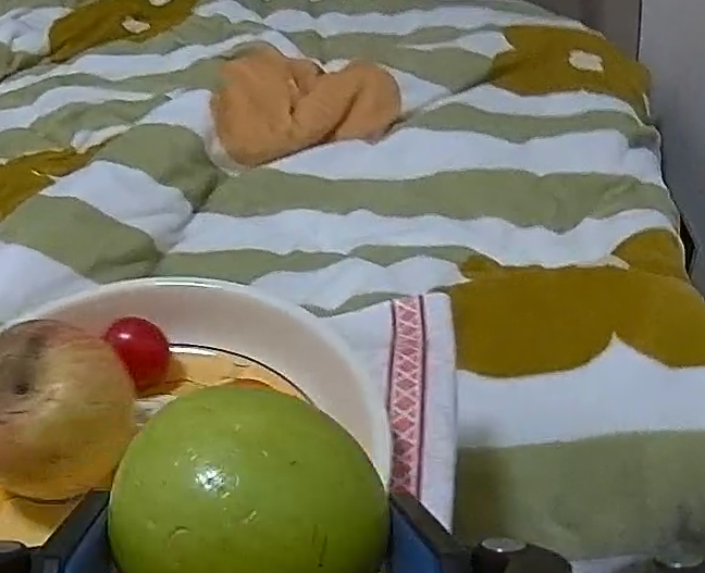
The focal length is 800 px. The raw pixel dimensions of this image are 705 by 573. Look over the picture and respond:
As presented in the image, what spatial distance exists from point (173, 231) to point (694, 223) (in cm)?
73.4

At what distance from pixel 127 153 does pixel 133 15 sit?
513mm

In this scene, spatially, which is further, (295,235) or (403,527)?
(295,235)

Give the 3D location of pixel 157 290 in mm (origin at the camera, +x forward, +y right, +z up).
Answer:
(377, -92, -2)

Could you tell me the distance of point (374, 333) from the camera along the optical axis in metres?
0.415

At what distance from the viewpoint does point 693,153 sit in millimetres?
1083

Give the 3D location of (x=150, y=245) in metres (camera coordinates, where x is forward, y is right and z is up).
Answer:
(0.756, -0.191, 0.040)

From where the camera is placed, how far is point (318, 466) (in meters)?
0.121

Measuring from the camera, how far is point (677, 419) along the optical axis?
46.9 cm

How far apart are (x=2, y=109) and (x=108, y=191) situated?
359mm

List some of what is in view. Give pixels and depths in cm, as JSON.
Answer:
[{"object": "bowl", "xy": [342, 356], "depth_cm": 34.2}, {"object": "quilt", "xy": [342, 192], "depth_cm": 83.3}]

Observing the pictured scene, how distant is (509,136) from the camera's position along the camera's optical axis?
87.0cm

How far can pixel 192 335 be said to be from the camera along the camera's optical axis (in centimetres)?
38.0

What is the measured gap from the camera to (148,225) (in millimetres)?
763

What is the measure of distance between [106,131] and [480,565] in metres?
0.888

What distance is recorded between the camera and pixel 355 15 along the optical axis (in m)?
1.172

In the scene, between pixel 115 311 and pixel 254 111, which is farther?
pixel 254 111

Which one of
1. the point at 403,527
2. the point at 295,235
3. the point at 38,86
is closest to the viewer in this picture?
the point at 403,527
